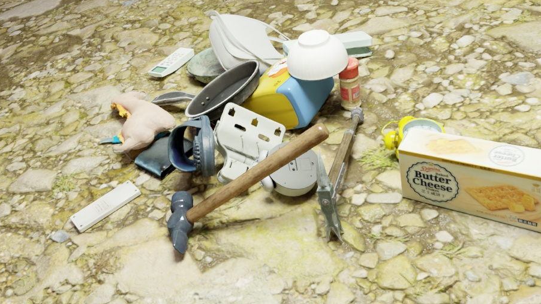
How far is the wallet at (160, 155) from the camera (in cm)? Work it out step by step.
Edges: (148, 172), (187, 139)
Actual size parallel to the image plane ≈ 10.6 cm
Size in pixels = √((187 − 148)² + (172 − 139)²) = 51 px
Focal length ≈ 550 px
Distance = focal length × actual size ÷ size in pixels = 550 × 10.6 ÷ 51 = 114.3 cm
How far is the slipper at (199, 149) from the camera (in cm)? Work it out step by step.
Edges: (203, 115), (203, 176)
Actual size parallel to the image plane ≈ 11.0 cm
Size in pixels = 176 − 115 = 61 px
Distance = focal length × actual size ÷ size in pixels = 550 × 11.0 ÷ 61 = 99.2 cm
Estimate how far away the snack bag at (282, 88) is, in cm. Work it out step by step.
Edges: (260, 77), (321, 108)
Actual size parallel to the image plane ≈ 14.4 cm
Size in pixels = √((321 − 260)² + (108 − 77)²) = 68 px
Distance = focal length × actual size ÷ size in pixels = 550 × 14.4 ÷ 68 = 116.5 cm
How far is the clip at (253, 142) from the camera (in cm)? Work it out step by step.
Edges: (228, 102), (228, 183)
Actual size parallel to the image plane ≈ 14.9 cm
Size in pixels = 183 − 102 = 81 px
Distance = focal length × actual size ÷ size in pixels = 550 × 14.9 ÷ 81 = 101.2 cm
